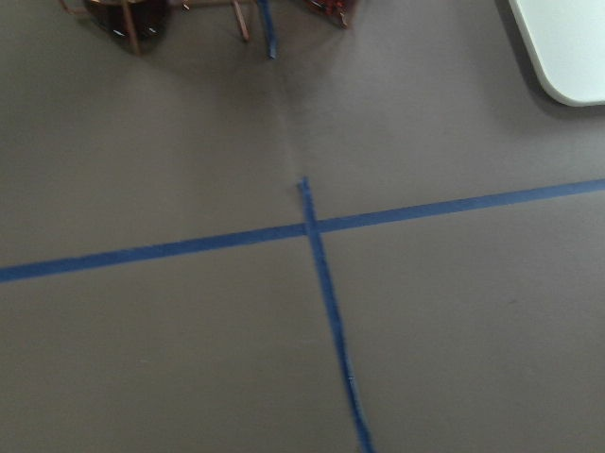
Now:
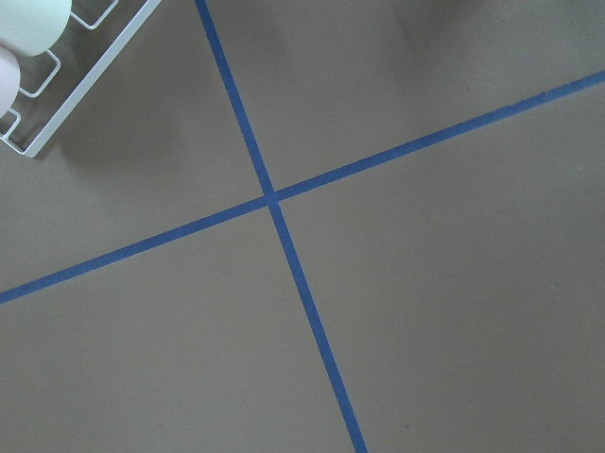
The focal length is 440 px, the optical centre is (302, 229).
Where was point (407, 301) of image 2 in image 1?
out of view
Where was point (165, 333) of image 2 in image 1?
out of view
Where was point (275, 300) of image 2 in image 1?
out of view
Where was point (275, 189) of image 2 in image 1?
out of view
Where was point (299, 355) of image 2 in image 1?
out of view
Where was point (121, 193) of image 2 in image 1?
out of view
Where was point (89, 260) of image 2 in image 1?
out of view
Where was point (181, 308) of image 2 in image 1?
out of view
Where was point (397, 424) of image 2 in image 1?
out of view
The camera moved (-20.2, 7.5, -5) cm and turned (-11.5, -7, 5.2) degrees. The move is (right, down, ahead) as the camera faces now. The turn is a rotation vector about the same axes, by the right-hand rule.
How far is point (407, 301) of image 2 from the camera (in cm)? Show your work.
Same point in image 1: out of view, so can't triangulate
Estimated depth: about 38.9 cm
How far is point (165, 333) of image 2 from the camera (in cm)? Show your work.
Same point in image 1: out of view, so can't triangulate
Estimated depth: about 40.7 cm
